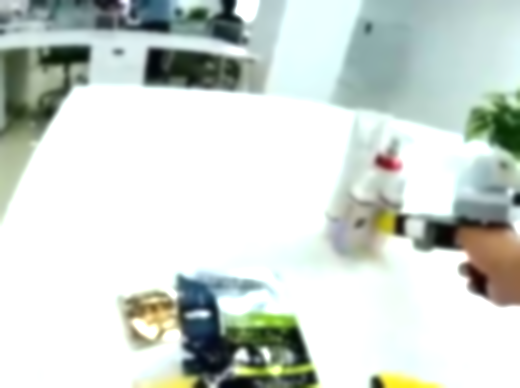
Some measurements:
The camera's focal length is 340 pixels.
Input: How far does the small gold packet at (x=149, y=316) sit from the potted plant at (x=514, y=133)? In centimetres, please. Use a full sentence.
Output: The estimated distance from the small gold packet at (x=149, y=316) to the potted plant at (x=514, y=133) is 113.9 centimeters.
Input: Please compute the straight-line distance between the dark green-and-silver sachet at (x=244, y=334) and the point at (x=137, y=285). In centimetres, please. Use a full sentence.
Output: Measured point to point, the dark green-and-silver sachet at (x=244, y=334) and the point at (x=137, y=285) are 11.9 centimeters apart.
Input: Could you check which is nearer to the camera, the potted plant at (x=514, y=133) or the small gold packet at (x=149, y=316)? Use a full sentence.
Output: Between the potted plant at (x=514, y=133) and the small gold packet at (x=149, y=316), the one closer to the camera is the small gold packet.
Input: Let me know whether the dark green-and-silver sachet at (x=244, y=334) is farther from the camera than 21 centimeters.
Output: Yep.
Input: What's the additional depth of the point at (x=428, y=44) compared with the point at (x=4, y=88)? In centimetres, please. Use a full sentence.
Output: How much farther the point at (x=428, y=44) is than the point at (x=4, y=88) from the camera: 56.5 centimeters.
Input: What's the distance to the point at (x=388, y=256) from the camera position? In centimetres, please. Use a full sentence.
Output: The picture puts the point at (x=388, y=256) at a depth of 45.9 centimeters.
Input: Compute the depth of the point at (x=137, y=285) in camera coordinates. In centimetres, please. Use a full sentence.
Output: The camera is separated from the point at (x=137, y=285) by 32.2 centimeters.
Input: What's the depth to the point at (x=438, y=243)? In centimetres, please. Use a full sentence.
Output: The camera sees the point at (x=438, y=243) at a depth of 33.9 centimeters.
